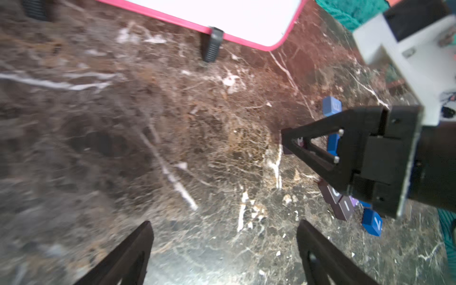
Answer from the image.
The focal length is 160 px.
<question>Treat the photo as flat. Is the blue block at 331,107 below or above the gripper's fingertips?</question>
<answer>above</answer>
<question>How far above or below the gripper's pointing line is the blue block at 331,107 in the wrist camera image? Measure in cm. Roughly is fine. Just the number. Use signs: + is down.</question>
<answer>-1</answer>
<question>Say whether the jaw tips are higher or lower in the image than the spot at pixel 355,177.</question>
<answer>lower</answer>
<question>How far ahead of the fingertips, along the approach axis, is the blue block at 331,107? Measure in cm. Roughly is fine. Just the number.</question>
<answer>20</answer>
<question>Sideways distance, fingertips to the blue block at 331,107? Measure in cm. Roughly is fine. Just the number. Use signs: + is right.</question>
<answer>18</answer>
